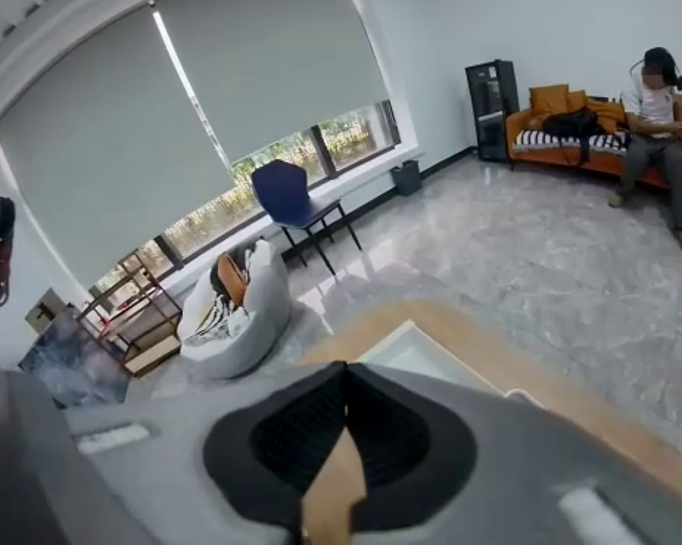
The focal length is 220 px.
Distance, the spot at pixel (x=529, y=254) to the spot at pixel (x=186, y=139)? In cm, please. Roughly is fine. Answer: 255
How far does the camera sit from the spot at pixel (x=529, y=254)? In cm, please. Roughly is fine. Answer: 106
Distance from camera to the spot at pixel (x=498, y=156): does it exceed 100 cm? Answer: Yep
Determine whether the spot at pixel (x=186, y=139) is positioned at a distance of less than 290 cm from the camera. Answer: Yep
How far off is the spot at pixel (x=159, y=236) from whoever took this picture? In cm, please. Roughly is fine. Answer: 166
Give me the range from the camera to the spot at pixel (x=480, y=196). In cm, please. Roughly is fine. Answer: 168
